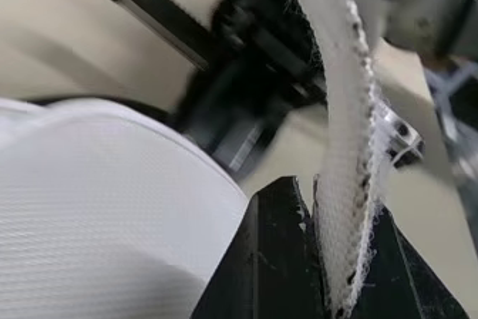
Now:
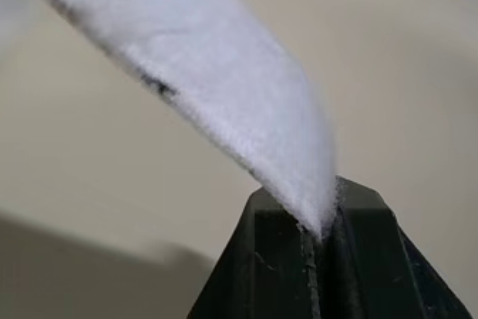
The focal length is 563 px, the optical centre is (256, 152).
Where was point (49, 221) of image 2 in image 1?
out of view
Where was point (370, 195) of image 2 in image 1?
on the gripper
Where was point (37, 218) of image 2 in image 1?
out of view
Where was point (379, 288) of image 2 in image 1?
on the gripper
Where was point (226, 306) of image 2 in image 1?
on the gripper
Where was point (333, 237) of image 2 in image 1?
on the gripper
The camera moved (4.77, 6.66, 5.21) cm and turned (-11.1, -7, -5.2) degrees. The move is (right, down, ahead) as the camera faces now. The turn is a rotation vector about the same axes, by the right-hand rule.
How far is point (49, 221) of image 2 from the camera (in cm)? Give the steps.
In image 1: out of view, so can't triangulate
Depth by eye ≈ 10.4 cm
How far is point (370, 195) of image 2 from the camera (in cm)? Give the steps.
In image 1: it moves with the camera, so can't triangulate
Depth by eye ≈ 8.0 cm
